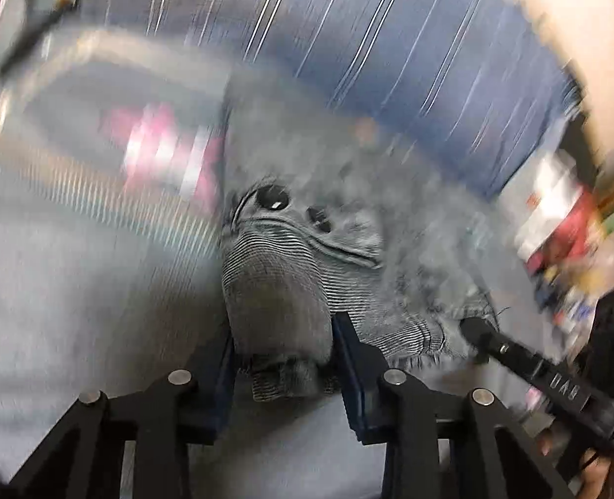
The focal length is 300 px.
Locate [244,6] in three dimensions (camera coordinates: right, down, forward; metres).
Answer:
(-0.079, -0.338, 0.314)

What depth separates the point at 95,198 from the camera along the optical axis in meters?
0.161

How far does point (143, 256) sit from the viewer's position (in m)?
0.165

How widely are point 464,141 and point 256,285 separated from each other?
60.2cm

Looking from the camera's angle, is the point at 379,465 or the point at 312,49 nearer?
the point at 379,465

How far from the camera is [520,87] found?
478 millimetres

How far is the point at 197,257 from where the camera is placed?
0.184 meters

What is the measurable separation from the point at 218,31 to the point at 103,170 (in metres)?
0.303

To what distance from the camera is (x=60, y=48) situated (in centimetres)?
19.9

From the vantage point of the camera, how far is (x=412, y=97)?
18.27 inches

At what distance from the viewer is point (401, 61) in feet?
1.365

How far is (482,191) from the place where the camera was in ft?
2.172

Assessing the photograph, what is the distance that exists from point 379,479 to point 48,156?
35.2 cm

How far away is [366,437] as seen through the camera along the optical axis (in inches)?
2.67

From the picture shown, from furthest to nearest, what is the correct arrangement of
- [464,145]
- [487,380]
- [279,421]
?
1. [464,145]
2. [487,380]
3. [279,421]

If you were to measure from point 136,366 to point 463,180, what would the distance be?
27.62 inches

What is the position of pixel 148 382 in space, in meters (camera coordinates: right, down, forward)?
(-0.084, 0.073, 0.135)

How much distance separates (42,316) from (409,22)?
0.575 metres

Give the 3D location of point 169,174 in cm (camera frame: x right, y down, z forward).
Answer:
(-9.9, -5.4, 19.8)

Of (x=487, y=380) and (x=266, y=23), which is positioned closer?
(x=487, y=380)

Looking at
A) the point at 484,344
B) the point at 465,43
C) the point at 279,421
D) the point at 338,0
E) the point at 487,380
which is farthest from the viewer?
the point at 465,43

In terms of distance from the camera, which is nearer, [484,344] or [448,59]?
[484,344]

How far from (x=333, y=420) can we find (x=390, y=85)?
486 millimetres
